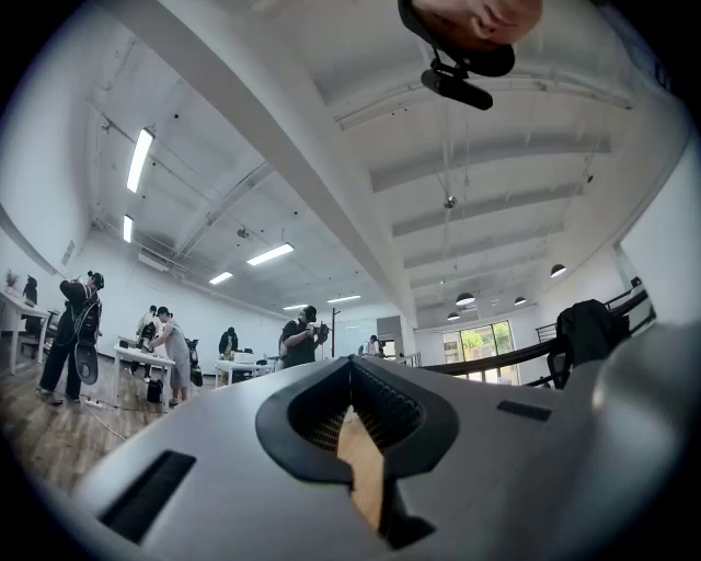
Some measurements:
1. Find the distance between pixel [269, 206] and pixel [219, 229]. Report lengths in m.
Roughly 1.45 metres in a straight line.
2. Roughly how far is pixel [414, 139] from pixel [319, 243] in the actual scene in m?
Just about 2.71 metres.
3. Distance from camera: which is greater, pixel [219, 229] or pixel [313, 273]?
Pixel [313, 273] is more distant.
4. what depth is pixel [269, 206] at
Report lengths in m.
Roughly 2.61 metres from the viewpoint.
5. Pixel [358, 341] or pixel [414, 139], which one's closer?
Pixel [414, 139] is nearer.
6. Depth reading at pixel [490, 208] in m?
Close to 2.65 metres.
7. How far is pixel [319, 243] from me, looking through this camera in m?
About 3.68 metres from the camera.
8. How far apart, point to point, are pixel [358, 341] and pixel [490, 208] in m?
Approximately 5.33 metres.
